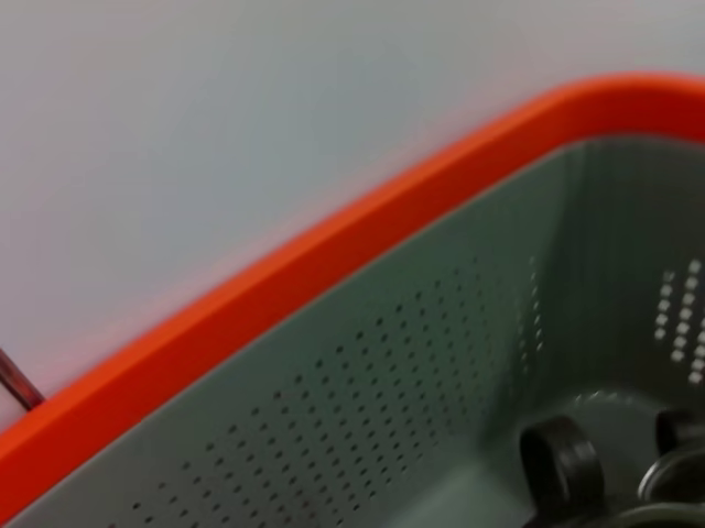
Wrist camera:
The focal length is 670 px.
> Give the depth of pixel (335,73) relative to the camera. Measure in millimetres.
Depth: 211 millimetres.
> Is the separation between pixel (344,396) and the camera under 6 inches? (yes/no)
No
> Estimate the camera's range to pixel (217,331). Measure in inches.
Roughly 8.4 inches from the viewpoint.
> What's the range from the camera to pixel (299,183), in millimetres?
It's roughly 222 millimetres from the lens.
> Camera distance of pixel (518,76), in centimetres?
It's 26.4 centimetres away.
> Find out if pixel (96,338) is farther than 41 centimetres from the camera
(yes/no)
No
